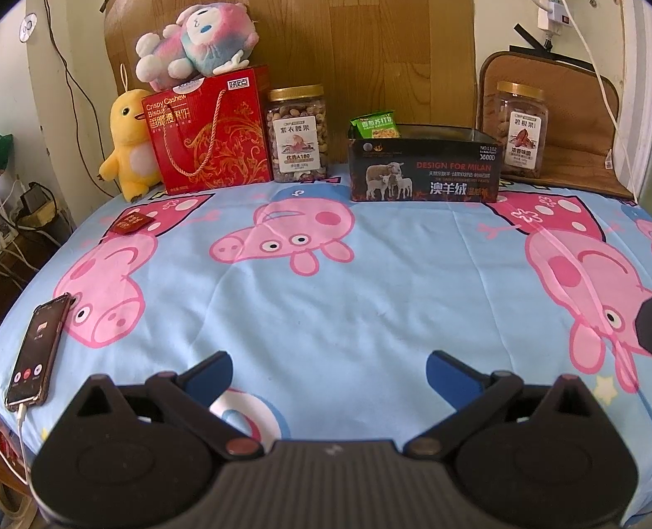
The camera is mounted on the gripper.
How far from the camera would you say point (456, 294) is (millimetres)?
From the lens, point (456, 294) is about 241 millimetres away.

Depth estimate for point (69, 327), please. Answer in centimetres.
Point (69, 327) lies at roughly 25.0 centimetres from the camera.

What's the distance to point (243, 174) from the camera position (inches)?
Point (243, 174) sits 19.4 inches from the camera.

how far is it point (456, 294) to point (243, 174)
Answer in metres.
Point (456, 294) and point (243, 174) are 0.393 metres apart.

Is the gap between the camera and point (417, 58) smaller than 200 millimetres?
No.

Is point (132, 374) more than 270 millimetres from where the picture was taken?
No.

